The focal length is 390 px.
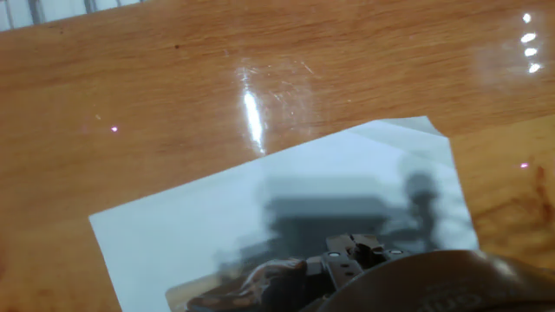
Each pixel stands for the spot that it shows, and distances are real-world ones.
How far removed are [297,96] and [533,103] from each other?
202 mm

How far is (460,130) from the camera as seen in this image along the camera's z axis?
13.17 inches

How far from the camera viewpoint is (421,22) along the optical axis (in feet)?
1.086

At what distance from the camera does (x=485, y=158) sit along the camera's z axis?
0.336 metres

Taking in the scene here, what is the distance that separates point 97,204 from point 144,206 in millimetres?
38

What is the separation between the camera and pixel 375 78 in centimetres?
33.1

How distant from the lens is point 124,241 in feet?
1.072

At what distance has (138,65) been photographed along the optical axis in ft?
1.066

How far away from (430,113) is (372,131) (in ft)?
0.170

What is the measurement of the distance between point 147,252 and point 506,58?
1.127 feet

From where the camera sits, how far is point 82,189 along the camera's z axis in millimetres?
326

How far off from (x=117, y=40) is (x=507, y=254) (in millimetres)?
375

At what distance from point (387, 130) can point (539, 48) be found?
14.8 cm

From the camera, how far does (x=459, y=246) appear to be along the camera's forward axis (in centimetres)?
33.6

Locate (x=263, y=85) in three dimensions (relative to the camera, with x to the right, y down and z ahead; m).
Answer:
(-0.017, -0.061, 0.329)

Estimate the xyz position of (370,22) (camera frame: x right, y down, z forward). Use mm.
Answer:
(73, -114, 330)

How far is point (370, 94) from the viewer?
1.087 feet

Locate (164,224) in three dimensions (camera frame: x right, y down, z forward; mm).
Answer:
(-99, 54, 327)
